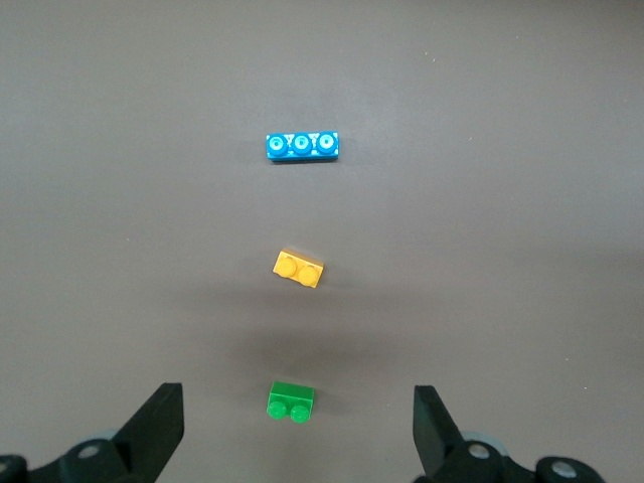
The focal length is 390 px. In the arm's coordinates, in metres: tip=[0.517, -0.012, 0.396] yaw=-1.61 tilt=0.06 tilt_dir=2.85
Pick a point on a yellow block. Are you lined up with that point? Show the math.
Yellow block: pixel (298, 269)
Spot straight below the gripper: (322, 247)
Error right in the image ~ -0.032 m
Error up in the image ~ -0.021 m
Image right, in the arm's axes = (cos(yaw), sin(yaw)) = (cos(-1.61), sin(-1.61)) = (-0.039, -0.999)
Image up, in the arm's axes = (-sin(yaw), cos(yaw)) = (0.999, -0.039)
Move = error right * image right + error up * image up = -0.032 * (-0.039, -0.999) + (-0.021) * (0.999, -0.039) = (-0.020, 0.033) m
Goal = tip + move = (0.517, -0.012) + (-0.020, 0.033) = (0.497, 0.021) m
Distance to move = sqrt((-0.020)**2 + 0.033**2) = 0.039 m
Lined up (within 0.02 m)? 0.039 >= 0.02, so no
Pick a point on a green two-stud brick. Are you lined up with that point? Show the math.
Green two-stud brick: pixel (290, 401)
Spot straight below the gripper: (322, 247)
Error right in the image ~ -0.048 m
Error up in the image ~ -0.211 m
Image right, in the arm's axes = (cos(yaw), sin(yaw)) = (cos(-1.61), sin(-1.61)) = (-0.039, -0.999)
Image up, in the arm's axes = (-sin(yaw), cos(yaw)) = (0.999, -0.039)
Move = error right * image right + error up * image up = -0.048 * (-0.039, -0.999) + (-0.211) * (0.999, -0.039) = (-0.209, 0.056) m
Goal = tip + move = (0.517, -0.012) + (-0.209, 0.056) = (0.308, 0.044) m
Distance to move = sqrt((-0.209)**2 + 0.056**2) = 0.216 m
Lined up (within 0.02 m)? 0.216 >= 0.02, so no
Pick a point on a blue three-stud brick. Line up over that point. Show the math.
Blue three-stud brick: pixel (303, 146)
Spot straight below the gripper: (322, 247)
Error right in the image ~ -0.021 m
Error up in the image ~ 0.139 m
Image right, in the arm's axes = (cos(yaw), sin(yaw)) = (cos(-1.61), sin(-1.61)) = (-0.039, -0.999)
Image up, in the arm's axes = (-sin(yaw), cos(yaw)) = (0.999, -0.039)
Move = error right * image right + error up * image up = -0.021 * (-0.039, -0.999) + 0.139 * (0.999, -0.039) = (0.140, 0.016) m
Goal = tip + move = (0.517, -0.012) + (0.140, 0.016) = (0.657, 0.004) m
Distance to move = sqrt(0.140**2 + 0.016**2) = 0.141 m
Lined up already (within 0.02 m)? 0.141 >= 0.02, so no
